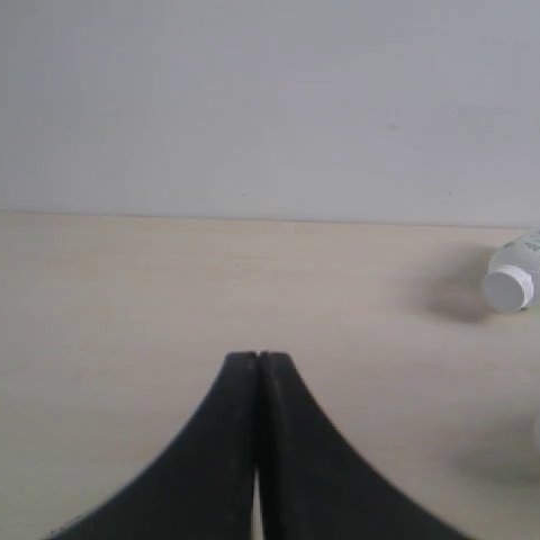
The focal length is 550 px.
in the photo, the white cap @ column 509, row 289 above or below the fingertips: Above.
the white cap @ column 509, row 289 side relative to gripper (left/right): Right.
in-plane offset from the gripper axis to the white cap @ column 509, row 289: Right 21.9 centimeters / down 13.7 centimeters.
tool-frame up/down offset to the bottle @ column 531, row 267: Down 12.1 centimeters.
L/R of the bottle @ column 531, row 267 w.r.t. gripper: Right.
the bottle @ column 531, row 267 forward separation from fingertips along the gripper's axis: 35.9 centimeters.
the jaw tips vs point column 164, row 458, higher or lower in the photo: Higher.
